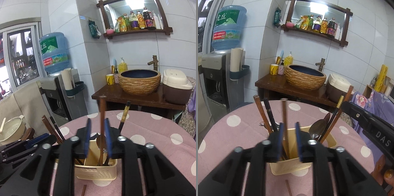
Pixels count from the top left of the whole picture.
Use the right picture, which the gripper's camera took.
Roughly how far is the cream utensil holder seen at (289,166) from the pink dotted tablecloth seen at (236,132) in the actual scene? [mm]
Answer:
253
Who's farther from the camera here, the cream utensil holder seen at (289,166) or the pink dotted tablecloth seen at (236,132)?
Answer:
pink dotted tablecloth
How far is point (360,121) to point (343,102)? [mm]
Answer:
52
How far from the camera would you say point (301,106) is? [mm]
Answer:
551
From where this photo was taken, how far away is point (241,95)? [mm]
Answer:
828
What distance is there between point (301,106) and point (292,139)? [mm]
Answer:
352
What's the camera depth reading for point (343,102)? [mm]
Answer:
140
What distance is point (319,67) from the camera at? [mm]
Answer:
952
